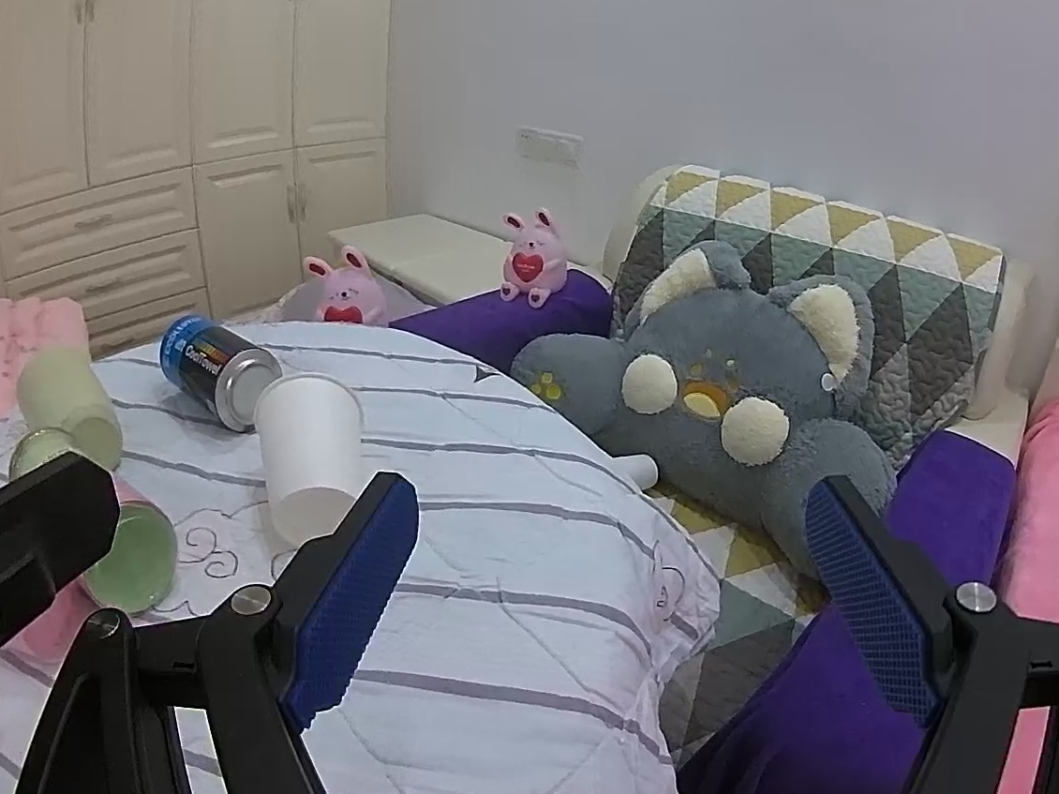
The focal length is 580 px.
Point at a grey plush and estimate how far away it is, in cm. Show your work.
Location: (725, 337)
Edge pixels: (669, 483), (791, 283)
Span in pixels = √((791 − 669)² + (483 − 283)²) = 234 px
Actual span ≈ 34.7 cm
Distance from the camera = focal length × actual span / span in pixels = 580 × 34.7 / 234 = 86.0 cm
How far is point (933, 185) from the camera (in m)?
0.862
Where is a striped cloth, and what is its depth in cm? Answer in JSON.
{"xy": [491, 760], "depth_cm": 18.0}
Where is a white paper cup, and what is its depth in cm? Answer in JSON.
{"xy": [304, 413], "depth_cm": 29.5}
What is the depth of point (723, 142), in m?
1.138
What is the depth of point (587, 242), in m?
1.483
